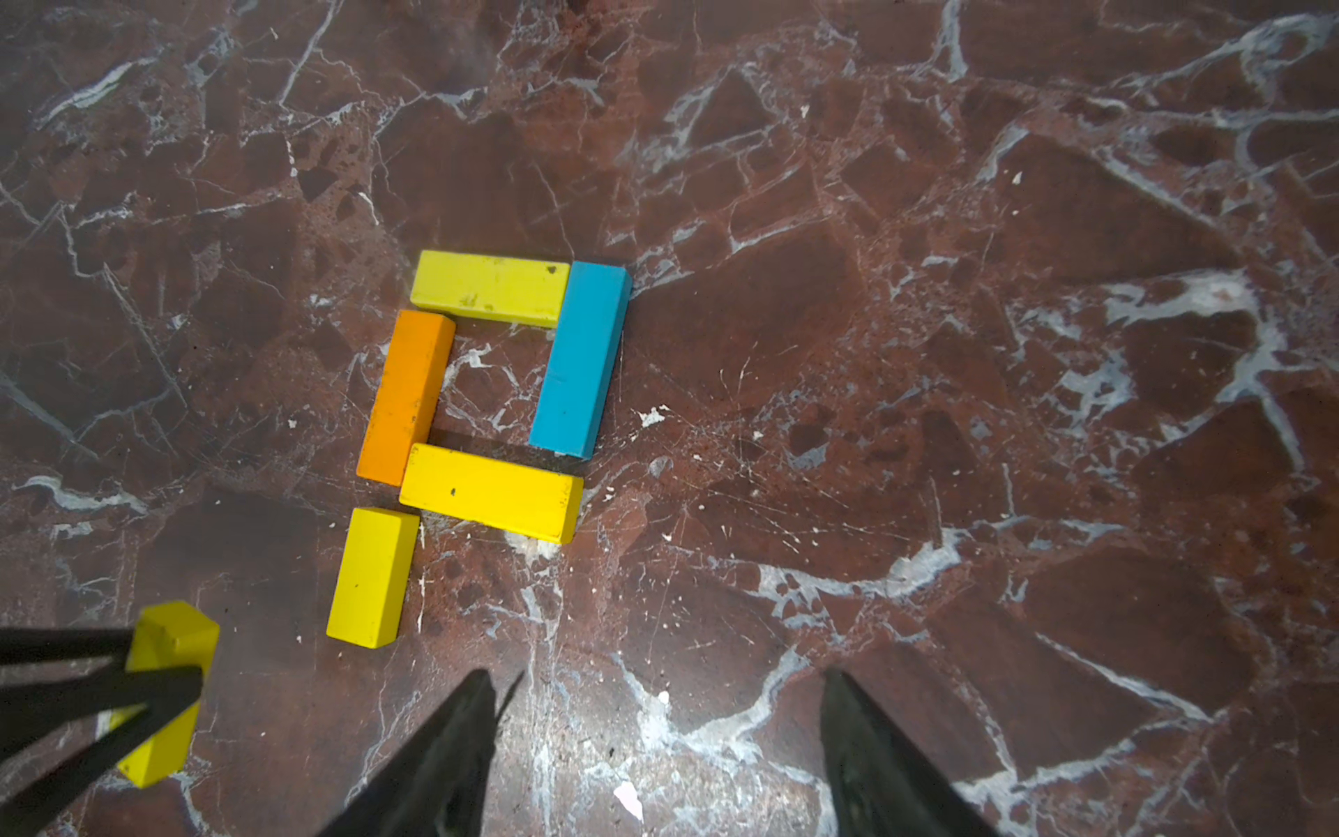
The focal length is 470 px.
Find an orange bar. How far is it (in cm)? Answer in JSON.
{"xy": [405, 400], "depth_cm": 25.0}
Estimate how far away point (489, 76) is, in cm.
28.9
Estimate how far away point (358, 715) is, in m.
0.24
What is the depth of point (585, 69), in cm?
27.5
